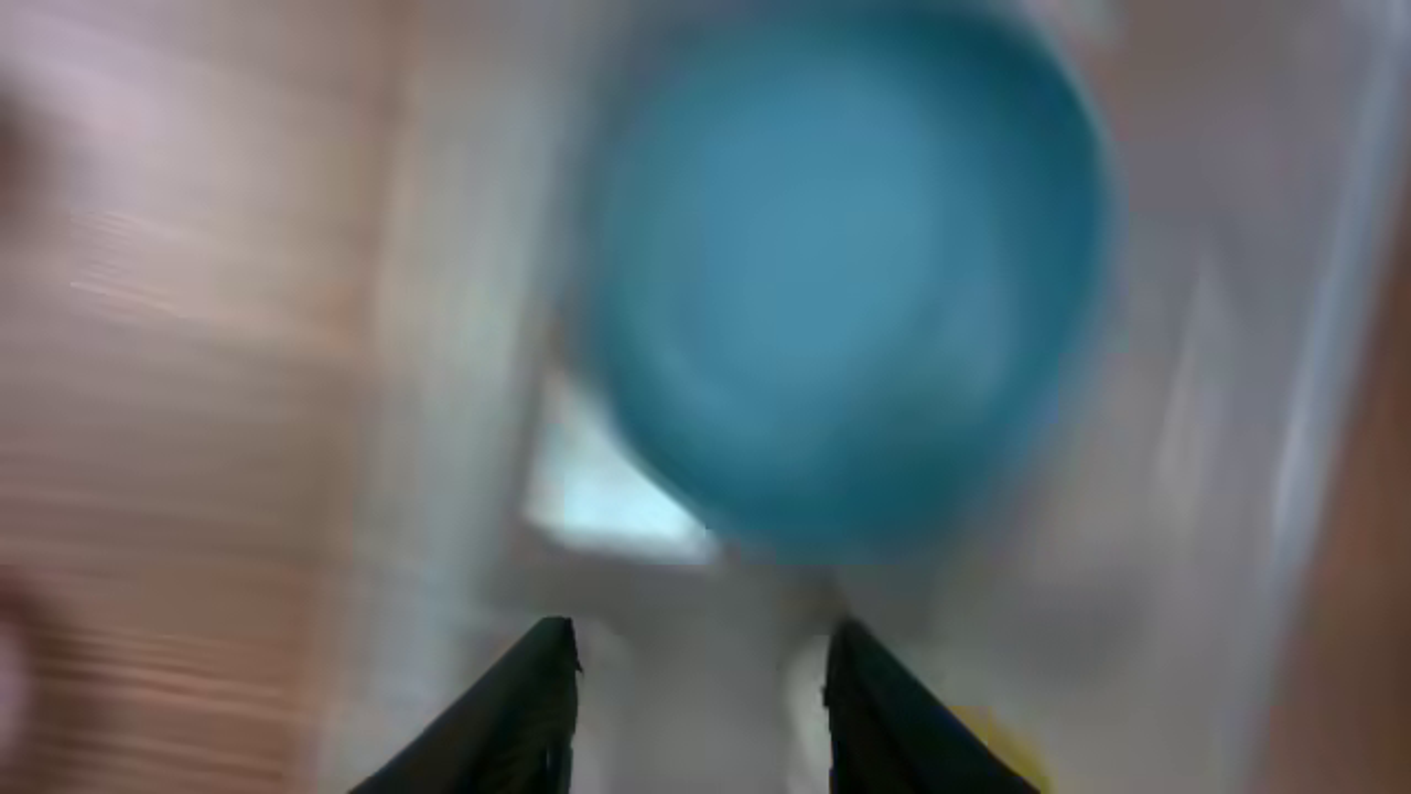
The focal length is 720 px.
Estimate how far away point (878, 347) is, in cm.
30.7
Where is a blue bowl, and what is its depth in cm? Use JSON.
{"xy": [849, 217], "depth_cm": 29.8}
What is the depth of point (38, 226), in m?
0.255
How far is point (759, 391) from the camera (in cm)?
30.3
